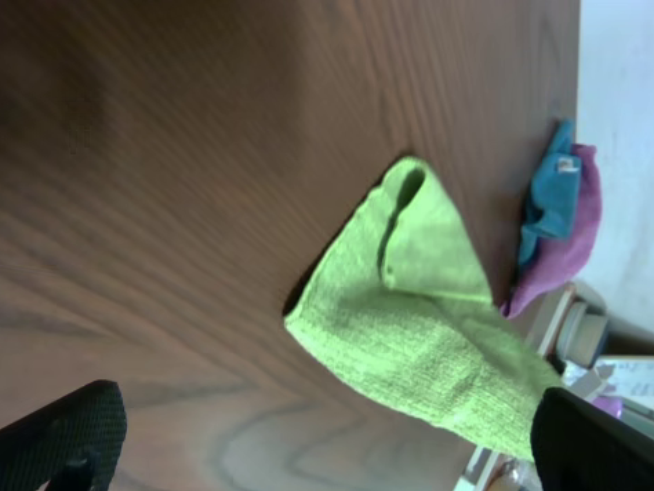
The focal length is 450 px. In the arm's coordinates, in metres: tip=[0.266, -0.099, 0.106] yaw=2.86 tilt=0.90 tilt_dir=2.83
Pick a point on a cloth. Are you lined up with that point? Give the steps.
Cloth: at (411, 317)
Spot straight below the gripper: (66, 243)
Offset right in the image ≈ 0.194 m
Offset up in the image ≈ -0.121 m
Image right, in the arm's axes = (cos(yaw), sin(yaw)) = (cos(2.86), sin(2.86)) = (-0.961, 0.278)
Image up, in the arm's axes = (-sin(yaw), cos(yaw)) = (-0.278, -0.961)
Move = offset right × image right + offset up × image up = 0.194 × (-0.961, 0.278) + (-0.121) × (-0.278, -0.961) = (-0.153, 0.170) m
Goal = tip + move = (0.266, -0.099) + (-0.153, 0.170) = (0.113, 0.071) m
Length of the move = √((-0.153)² + 0.170²) = 0.229 m
Lined up (within 0.02 m)? 0.229 ≥ 0.02, so no
